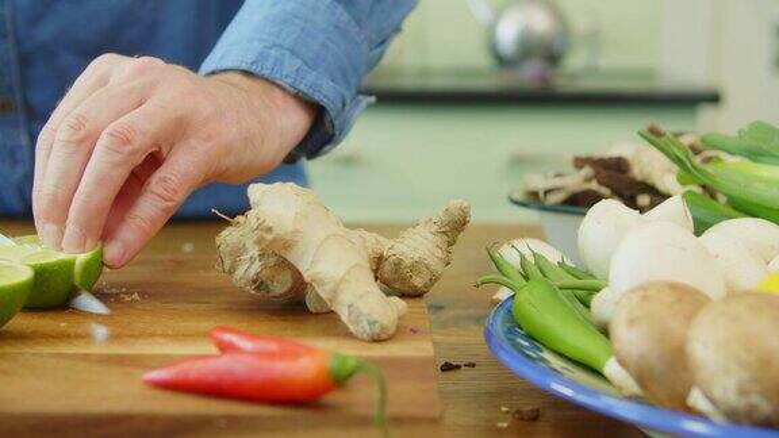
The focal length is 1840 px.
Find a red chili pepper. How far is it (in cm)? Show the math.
Position in the image: (254, 342)
Opposite edges: (211, 337), (314, 349)
Size in pixels = sqrt((314 - 211)**2 + (349 - 337)**2) = 104 px
Physical size ~ 4.7 cm
Distance = focal length * physical size / size in pixels = 1840 * 4.7 / 104 = 83.2 cm
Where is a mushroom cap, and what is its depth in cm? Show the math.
Position in the image: (656, 338)
Opposite edges: (655, 281), (659, 404)
Size in pixels = sqrt((659 - 655)**2 + (404 - 281)**2) = 123 px
Physical size ~ 5.1 cm
Distance = focal length * physical size / size in pixels = 1840 * 5.1 / 123 = 76.3 cm
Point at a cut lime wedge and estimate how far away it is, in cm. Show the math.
Position in the image: (50, 277)
Opposite edges: (45, 307), (53, 252)
Size in pixels = sqrt((53 - 45)**2 + (307 - 252)**2) = 56 px
Physical size ~ 3.0 cm
Distance = focal length * physical size / size in pixels = 1840 * 3.0 / 56 = 98.6 cm
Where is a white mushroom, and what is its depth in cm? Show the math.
Position in the image: (657, 265)
Opposite edges: (593, 300), (707, 252)
Size in pixels = sqrt((707 - 593)**2 + (300 - 252)**2) = 124 px
Physical size ~ 5.7 cm
Distance = focal length * physical size / size in pixels = 1840 * 5.7 / 124 = 84.6 cm
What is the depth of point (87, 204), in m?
1.00
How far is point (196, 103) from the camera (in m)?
1.07
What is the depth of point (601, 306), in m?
0.88
